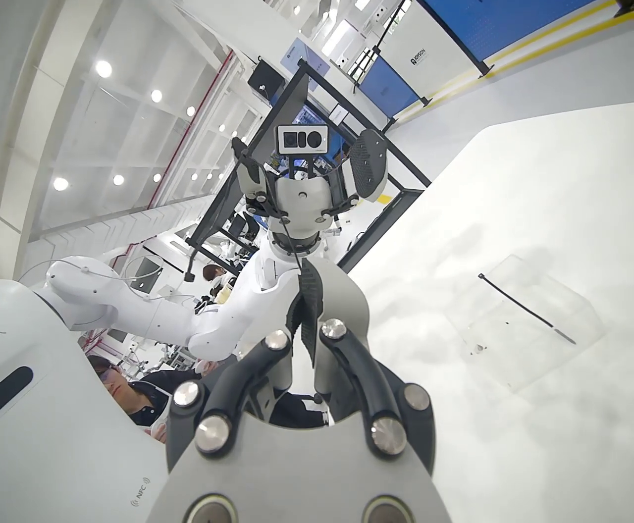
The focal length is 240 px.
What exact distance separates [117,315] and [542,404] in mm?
636

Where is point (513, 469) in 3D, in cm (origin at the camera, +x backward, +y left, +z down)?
(-16.7, -15.7, 16.2)

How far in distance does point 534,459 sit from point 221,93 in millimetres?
5033

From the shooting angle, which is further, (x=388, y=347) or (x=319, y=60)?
(x=319, y=60)

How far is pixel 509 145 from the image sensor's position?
0.408 metres

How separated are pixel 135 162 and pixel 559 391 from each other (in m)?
4.910

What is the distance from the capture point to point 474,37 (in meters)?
2.233

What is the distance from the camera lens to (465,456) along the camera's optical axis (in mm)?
201

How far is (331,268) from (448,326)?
10.59 inches

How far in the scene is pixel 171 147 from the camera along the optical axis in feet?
13.953

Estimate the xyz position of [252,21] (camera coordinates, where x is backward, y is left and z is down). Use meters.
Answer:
(-2.631, 0.678, -2.795)

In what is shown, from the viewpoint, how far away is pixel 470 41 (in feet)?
7.516

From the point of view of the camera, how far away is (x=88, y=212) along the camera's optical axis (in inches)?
136.81

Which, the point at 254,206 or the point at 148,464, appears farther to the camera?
the point at 148,464

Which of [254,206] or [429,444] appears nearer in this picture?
[429,444]

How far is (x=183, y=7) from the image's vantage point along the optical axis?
94.57 inches

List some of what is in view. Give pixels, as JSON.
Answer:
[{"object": "clear sheet", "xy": [545, 351]}]

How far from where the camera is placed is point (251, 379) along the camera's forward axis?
0.073 metres
